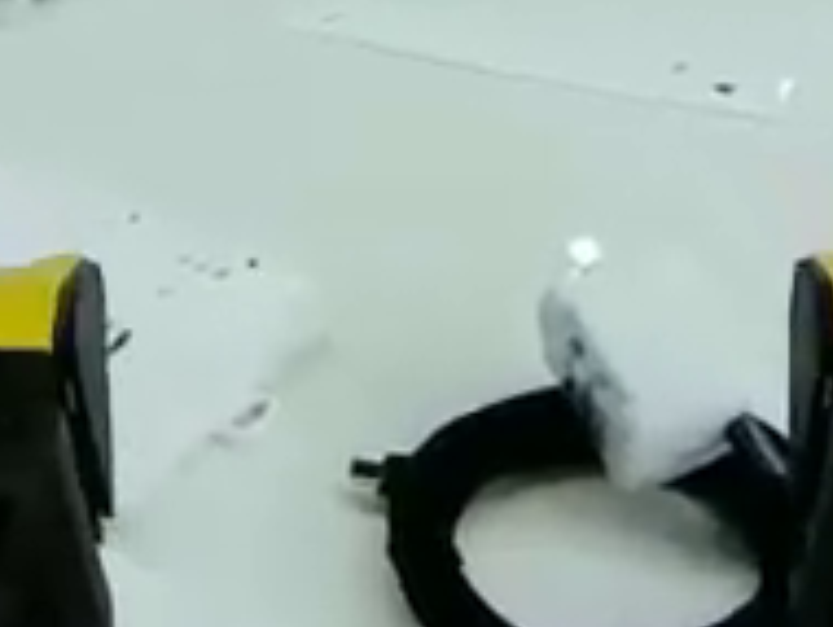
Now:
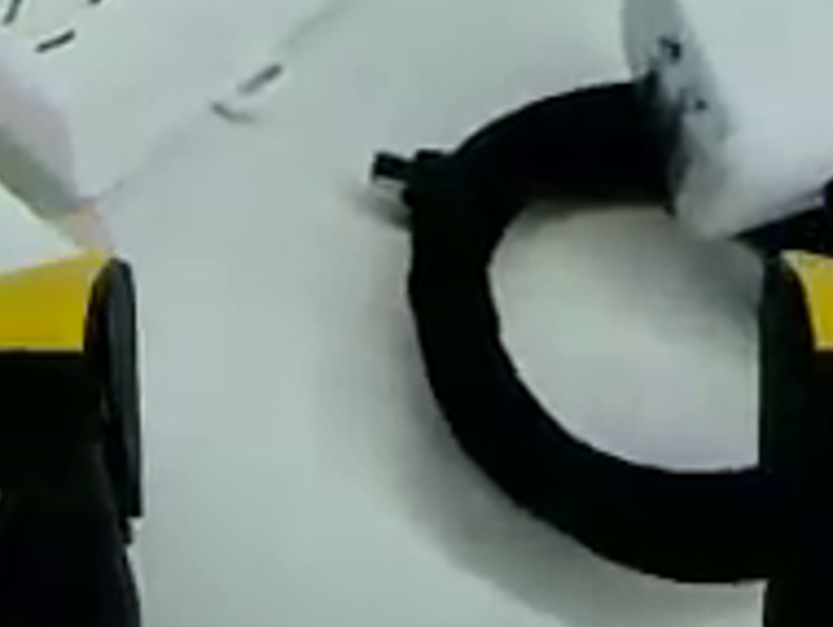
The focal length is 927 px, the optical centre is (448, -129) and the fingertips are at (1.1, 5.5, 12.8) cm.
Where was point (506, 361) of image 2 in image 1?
[472, 591]
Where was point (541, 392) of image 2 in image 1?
[514, 622]
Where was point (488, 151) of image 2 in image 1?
[444, 448]
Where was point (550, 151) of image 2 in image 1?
[496, 443]
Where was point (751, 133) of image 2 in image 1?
[649, 396]
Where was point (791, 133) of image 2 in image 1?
[685, 392]
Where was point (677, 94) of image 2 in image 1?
[586, 379]
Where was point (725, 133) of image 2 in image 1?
[626, 400]
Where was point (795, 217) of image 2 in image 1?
[709, 465]
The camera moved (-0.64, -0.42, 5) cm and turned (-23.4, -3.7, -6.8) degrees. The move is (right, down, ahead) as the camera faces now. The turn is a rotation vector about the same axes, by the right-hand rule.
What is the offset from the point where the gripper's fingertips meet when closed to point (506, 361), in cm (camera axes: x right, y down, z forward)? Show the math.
Same point in image 1: (472, 591)
Lens distortion: too large to triangulate
Estimated depth ≈ 12.6 cm
Right of the camera ≈ 0.9 cm
Down from the camera ≈ 7.4 cm
From the fingertips = (right, down, depth) - fingertips = (0.9, 7.4, 12.6) - (1.1, 5.5, 12.8) = (-0.2, 1.9, -0.2) cm
Between the fingers? no
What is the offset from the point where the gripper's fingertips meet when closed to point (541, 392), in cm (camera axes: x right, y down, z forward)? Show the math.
Same point in image 1: (514, 622)
Lens distortion: too large to triangulate
Estimated depth ≈ 14.1 cm
Right of the camera ≈ 1.6 cm
Down from the camera ≈ 9.0 cm
From the fingertips = (right, down, depth) - fingertips = (1.6, 9.0, 14.1) - (1.1, 5.5, 12.8) = (0.5, 3.5, 1.3) cm
Between the fingers? no
